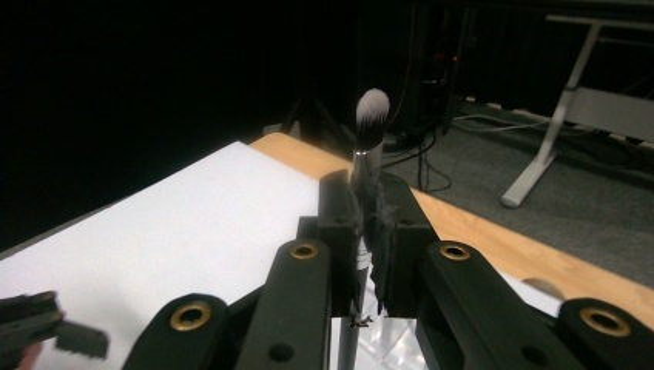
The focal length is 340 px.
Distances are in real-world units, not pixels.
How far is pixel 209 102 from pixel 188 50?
0.19 m

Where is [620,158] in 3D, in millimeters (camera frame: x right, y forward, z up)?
(1410, 1594, 127)

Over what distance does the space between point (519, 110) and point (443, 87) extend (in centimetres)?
62.5

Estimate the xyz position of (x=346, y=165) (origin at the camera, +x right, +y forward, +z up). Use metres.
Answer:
(0.036, 0.612, 0.034)

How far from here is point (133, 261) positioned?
0.43 m

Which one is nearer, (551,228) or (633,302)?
(633,302)

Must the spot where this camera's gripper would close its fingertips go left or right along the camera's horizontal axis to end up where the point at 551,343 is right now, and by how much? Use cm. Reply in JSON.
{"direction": "right", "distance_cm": 2.3}

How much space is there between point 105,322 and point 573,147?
2032 mm

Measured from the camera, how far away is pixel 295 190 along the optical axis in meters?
0.53

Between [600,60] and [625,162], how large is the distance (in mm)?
508

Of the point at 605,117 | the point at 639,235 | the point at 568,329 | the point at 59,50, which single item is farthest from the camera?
the point at 605,117

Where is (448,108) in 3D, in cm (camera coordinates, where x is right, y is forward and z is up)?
(60.8, 167.2, 37.9)

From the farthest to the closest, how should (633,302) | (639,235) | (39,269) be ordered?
1. (639,235)
2. (39,269)
3. (633,302)

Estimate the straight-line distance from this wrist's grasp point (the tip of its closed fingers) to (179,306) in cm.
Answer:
6.6

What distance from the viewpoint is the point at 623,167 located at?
1560 millimetres

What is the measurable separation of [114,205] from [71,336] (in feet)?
1.02

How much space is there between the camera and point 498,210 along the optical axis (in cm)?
138.4

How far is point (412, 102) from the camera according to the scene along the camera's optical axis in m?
1.56

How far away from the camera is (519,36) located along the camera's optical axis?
1806 millimetres

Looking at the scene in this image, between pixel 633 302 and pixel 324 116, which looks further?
pixel 324 116

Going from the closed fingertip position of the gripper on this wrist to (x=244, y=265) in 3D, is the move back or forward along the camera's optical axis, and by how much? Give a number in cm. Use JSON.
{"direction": "forward", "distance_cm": 30.4}

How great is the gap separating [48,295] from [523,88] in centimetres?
225.4

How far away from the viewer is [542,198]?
143.0cm

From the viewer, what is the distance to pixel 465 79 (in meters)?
2.12

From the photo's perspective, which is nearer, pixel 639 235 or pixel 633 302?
pixel 633 302

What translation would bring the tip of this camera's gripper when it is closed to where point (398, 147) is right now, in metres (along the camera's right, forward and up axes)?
(0.375, 1.670, 0.205)

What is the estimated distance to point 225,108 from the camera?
50.85 inches
